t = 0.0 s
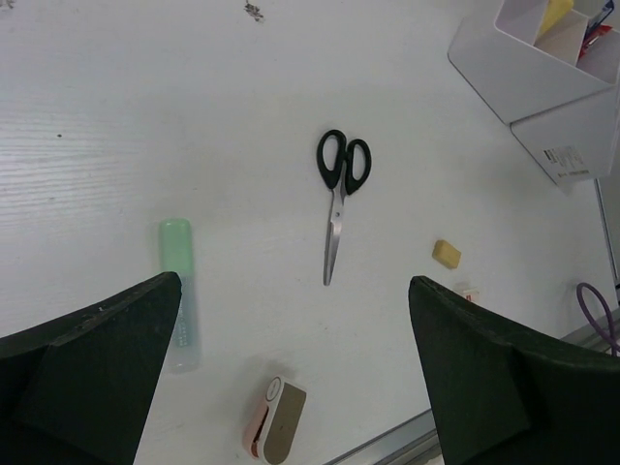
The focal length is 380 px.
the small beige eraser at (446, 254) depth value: 44 cm.
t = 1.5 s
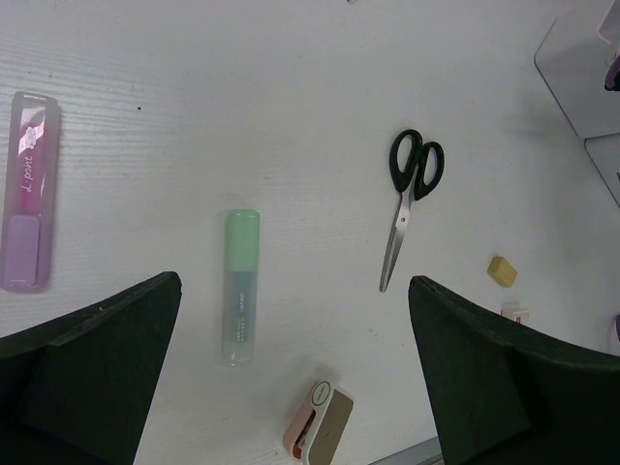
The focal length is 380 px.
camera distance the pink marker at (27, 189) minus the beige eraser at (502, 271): -20 cm.
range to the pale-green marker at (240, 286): 28 cm.
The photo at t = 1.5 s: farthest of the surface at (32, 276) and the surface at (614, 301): The surface at (614, 301).
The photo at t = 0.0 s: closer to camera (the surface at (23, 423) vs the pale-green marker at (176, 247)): The surface at (23, 423).
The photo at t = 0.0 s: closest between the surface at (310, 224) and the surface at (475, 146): The surface at (310, 224).
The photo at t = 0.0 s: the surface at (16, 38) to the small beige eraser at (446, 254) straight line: 44 cm.
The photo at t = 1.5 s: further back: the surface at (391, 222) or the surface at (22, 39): The surface at (391, 222).
